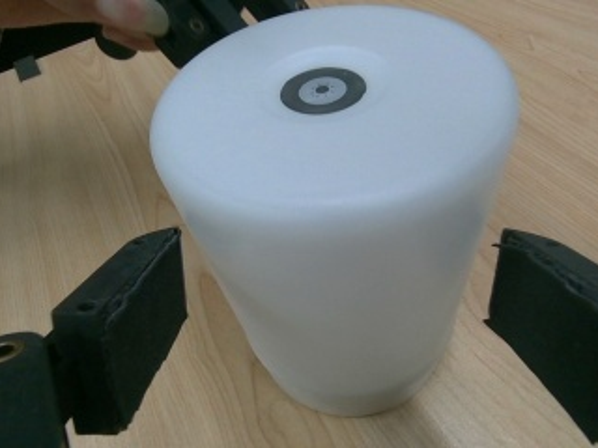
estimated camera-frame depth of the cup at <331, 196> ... 6.1 centimeters
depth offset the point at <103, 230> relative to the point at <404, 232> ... 18.2 centimeters
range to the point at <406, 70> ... 7.8 centimeters
